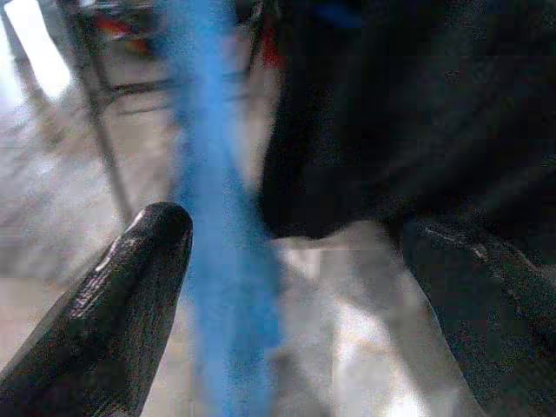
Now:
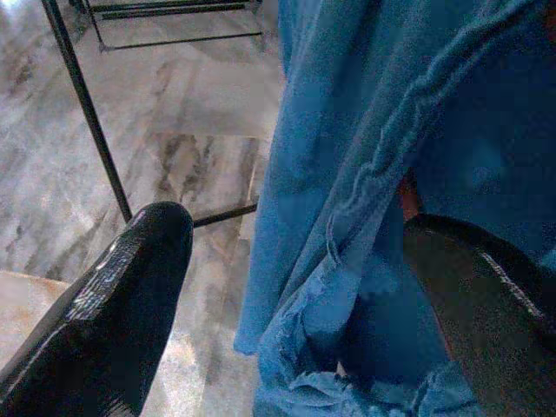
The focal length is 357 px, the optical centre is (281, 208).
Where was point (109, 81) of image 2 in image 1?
[126, 137]
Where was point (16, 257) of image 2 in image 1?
[39, 272]
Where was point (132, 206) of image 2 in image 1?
hidden
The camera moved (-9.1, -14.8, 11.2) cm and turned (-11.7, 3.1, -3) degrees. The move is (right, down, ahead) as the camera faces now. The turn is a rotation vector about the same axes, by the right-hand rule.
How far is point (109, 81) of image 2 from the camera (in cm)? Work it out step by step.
Match in image 1: (126, 137)
Lens distortion: small
With the camera's turn undone = (126, 137) rotated by (11.7, -3.1, 3) degrees = (97, 44)
Disparity in y = 44 - 81 = -37 px
Pixels from centre = 44 - 208 = -164 px
Depth = (focal length * move down - pixels from centre * move ahead) / disparity = (357 * (-14.8) - (-164) * 11.2) / (-37) = (-5283.6 - (-1836.8)) / (-37) = -3446.8 / (-37) = 93.2 cm
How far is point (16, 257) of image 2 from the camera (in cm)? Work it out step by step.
Match in image 1: (39, 272)
Lens distortion: small
With the camera's turn undone = (39, 272) rotated by (11.7, -3.1, 3) degrees = (12, 186)
Disparity in y = 186 - 257 = -71 px
Pixels from centre = 186 - 208 = -22 px
Depth = (focal length * move down - pixels from centre * move ahead) / disparity = (357 * (-14.8) - (-22) * 11.2) / (-71) = (-5283.6 - (-246.4)) / (-71) = -5037.2 / (-71) = 70.9 cm
